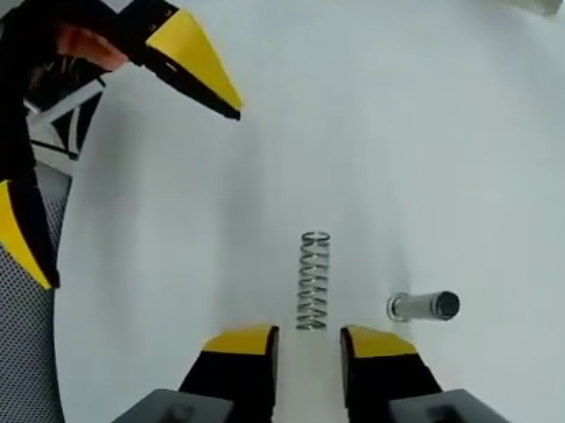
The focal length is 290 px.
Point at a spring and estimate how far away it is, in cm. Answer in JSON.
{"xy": [315, 279], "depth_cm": 15.5}
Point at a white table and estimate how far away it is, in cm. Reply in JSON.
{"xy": [505, 145], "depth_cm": 18.9}
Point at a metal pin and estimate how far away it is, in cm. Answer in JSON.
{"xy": [423, 304], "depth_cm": 10.1}
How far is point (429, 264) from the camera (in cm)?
15.7
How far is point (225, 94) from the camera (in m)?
0.10
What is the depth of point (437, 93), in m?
0.21
